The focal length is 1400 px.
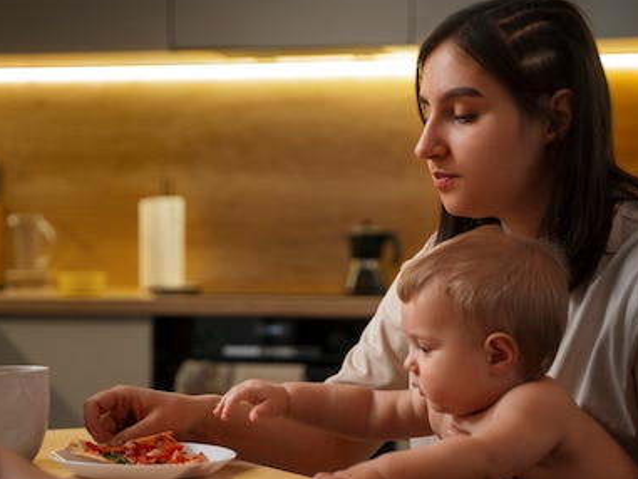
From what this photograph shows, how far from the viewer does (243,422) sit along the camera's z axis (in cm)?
191

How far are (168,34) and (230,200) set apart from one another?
62cm

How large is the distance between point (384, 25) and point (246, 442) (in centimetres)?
219

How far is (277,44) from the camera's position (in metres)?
3.97

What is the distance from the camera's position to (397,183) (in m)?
4.29

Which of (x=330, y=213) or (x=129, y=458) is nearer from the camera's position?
(x=129, y=458)

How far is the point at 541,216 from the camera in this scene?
187 centimetres

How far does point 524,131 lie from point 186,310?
2.06m

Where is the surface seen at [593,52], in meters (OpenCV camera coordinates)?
(0.37, -0.25, 1.89)

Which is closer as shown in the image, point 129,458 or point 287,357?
point 129,458

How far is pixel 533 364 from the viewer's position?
157 centimetres

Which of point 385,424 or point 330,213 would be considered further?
point 330,213

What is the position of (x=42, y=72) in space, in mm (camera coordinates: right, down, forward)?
(-886, -535, 4481)

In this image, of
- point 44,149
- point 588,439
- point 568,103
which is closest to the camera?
point 588,439

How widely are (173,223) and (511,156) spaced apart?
2.49 m

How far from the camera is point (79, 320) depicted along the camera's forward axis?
3.83 meters

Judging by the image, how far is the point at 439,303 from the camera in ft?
5.20

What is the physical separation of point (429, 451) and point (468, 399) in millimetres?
174

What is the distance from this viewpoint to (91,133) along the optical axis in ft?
14.7

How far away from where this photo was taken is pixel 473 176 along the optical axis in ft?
6.03

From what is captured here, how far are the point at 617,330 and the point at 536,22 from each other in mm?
436

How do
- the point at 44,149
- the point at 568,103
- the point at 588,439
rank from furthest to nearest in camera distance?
1. the point at 44,149
2. the point at 568,103
3. the point at 588,439

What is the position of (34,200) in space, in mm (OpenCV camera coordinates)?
(-920, -127, 4506)
